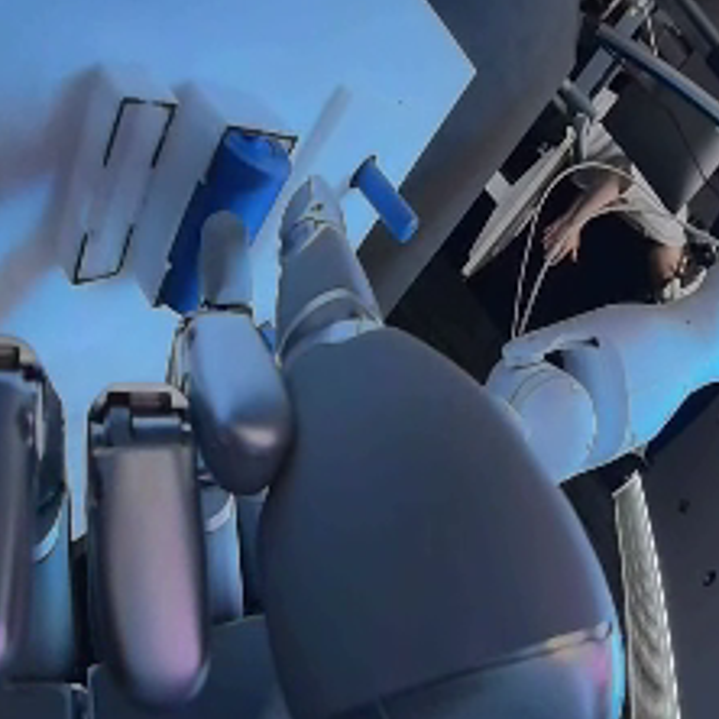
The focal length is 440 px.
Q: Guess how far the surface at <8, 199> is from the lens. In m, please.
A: 0.088 m
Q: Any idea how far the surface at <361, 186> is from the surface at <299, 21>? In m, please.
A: 0.113 m
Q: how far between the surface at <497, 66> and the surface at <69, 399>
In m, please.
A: 0.365 m
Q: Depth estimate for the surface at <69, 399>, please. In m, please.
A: 0.172 m
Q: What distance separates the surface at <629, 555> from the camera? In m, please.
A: 2.557 m
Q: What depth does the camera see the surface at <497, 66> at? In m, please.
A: 0.329 m
